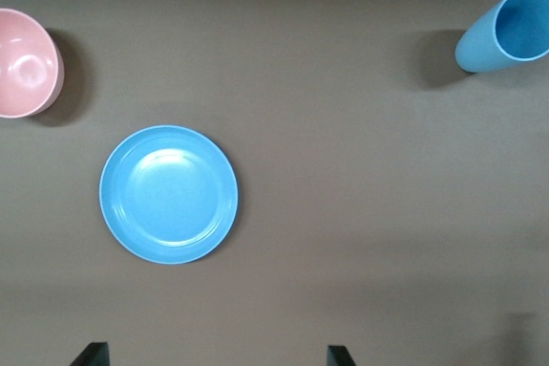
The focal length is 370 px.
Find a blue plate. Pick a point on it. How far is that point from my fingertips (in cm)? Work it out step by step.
Where the fingertips would meet: pixel (221, 354), depth ~ 16.4 cm
Blue plate: pixel (169, 193), depth ~ 53.8 cm
Forward = object depth - fingertip depth = 53.8 - 16.4 = 37.4 cm
Right of the fingertips ~ -10.0 cm
Down from the fingertips ~ -9.7 cm
Straight-line distance = sqrt(forward**2 + right**2 + down**2) = sqrt(37.4**2 + (-10.0)**2 + (-9.7)**2) = 39.9 cm
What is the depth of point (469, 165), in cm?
52.2
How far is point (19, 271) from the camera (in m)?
0.570
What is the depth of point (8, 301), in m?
0.578
